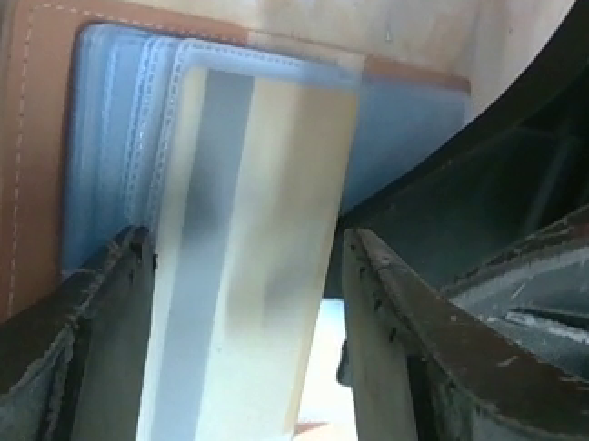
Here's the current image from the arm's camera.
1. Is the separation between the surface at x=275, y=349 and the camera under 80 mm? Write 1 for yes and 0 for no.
0
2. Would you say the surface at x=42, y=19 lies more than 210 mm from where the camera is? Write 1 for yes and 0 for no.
0
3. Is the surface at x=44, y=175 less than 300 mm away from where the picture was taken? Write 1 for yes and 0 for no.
1
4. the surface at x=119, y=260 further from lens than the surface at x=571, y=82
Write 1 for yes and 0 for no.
0
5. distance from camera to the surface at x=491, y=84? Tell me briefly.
Seen from the camera, the surface at x=491, y=84 lies at a depth of 262 mm.
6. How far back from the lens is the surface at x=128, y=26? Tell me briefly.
The distance from the camera to the surface at x=128, y=26 is 140 mm.
